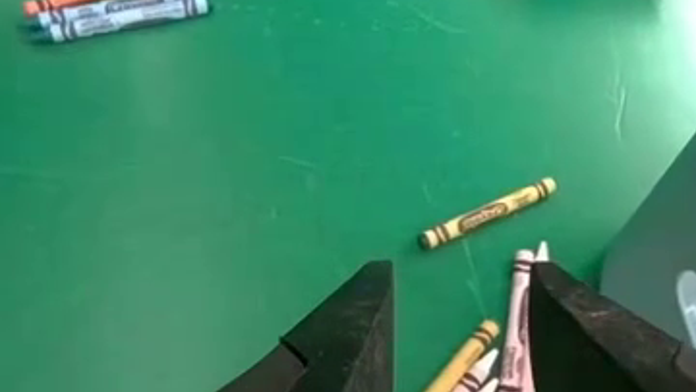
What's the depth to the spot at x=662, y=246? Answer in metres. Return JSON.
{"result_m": 0.230}
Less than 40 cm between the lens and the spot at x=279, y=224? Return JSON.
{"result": true}
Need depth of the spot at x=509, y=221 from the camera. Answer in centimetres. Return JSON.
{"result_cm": 31.4}
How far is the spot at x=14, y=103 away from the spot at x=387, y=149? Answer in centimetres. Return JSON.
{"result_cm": 18.0}
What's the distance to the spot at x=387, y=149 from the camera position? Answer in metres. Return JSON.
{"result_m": 0.325}
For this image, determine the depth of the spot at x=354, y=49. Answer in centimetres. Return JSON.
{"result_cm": 34.9}
